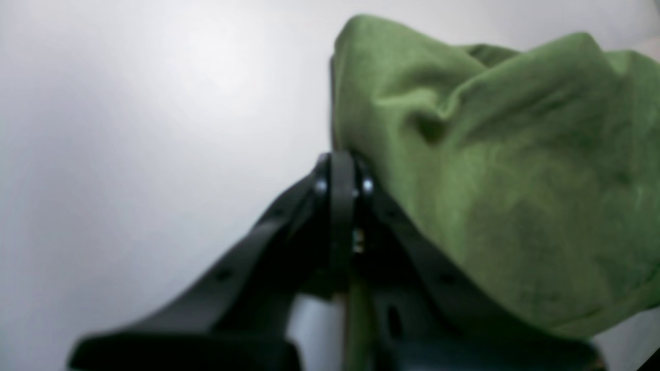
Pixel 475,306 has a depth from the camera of 2.2 in.
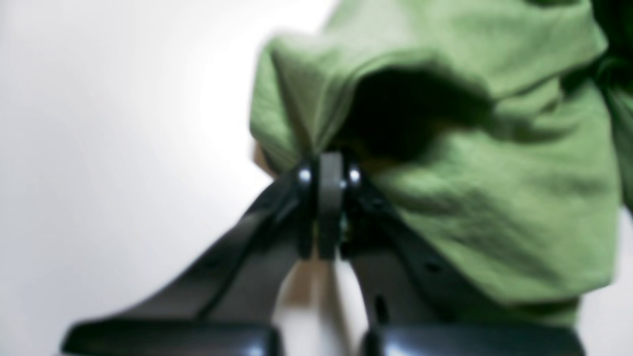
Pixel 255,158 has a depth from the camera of 6.1 in.
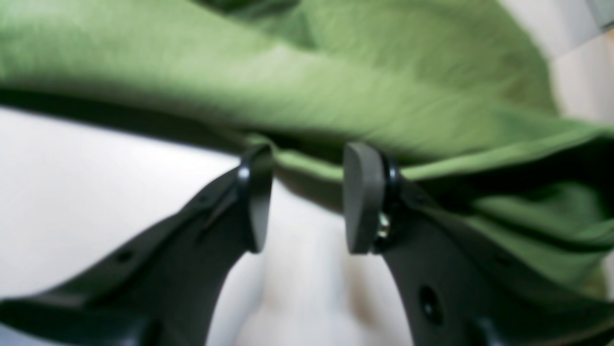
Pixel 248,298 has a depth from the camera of 5.1 in.
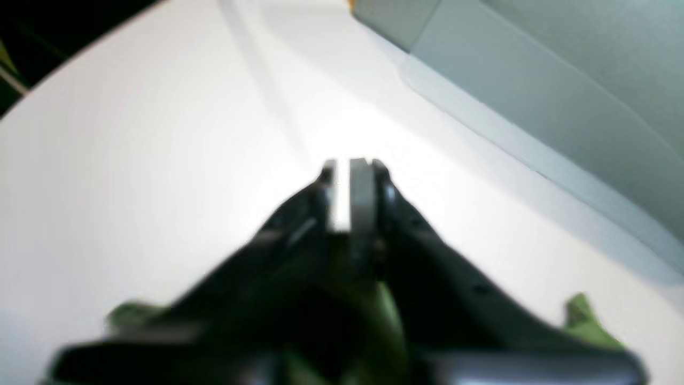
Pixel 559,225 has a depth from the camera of 12.9 in.
